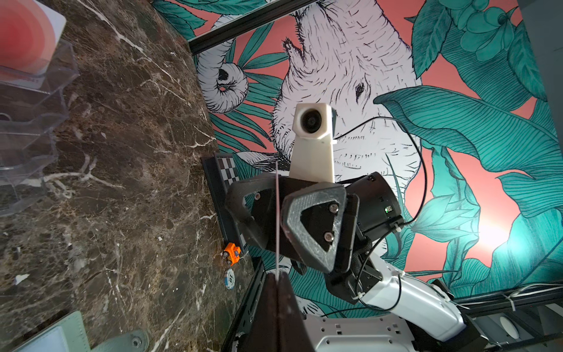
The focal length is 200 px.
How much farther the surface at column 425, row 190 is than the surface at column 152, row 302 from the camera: 323 mm.
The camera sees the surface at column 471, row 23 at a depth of 575 mm.
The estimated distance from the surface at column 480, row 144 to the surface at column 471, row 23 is 332 mm.
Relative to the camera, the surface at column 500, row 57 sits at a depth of 567 mm.
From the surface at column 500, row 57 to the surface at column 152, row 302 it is 986 mm.
